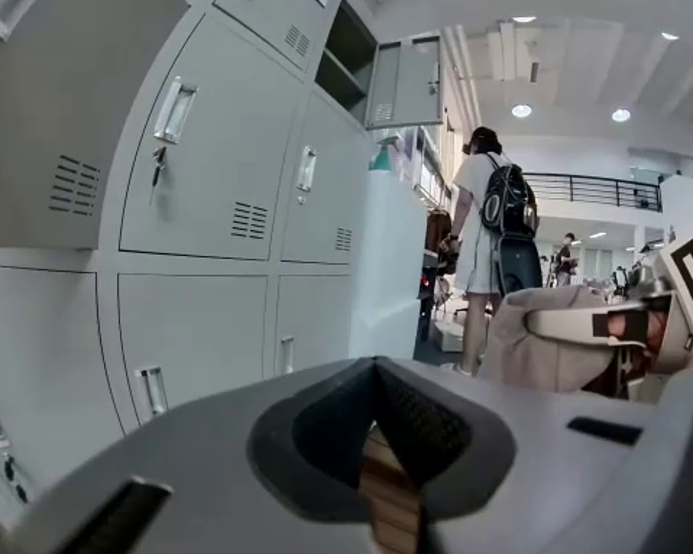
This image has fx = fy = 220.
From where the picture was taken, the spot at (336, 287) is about 62.0 cm away.
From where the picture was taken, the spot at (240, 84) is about 29.3 cm away.
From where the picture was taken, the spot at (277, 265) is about 45.1 cm away.
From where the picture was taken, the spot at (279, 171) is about 41.1 cm away.
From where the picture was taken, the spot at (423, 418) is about 7.3 cm away.
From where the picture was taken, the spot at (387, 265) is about 74.2 cm away.
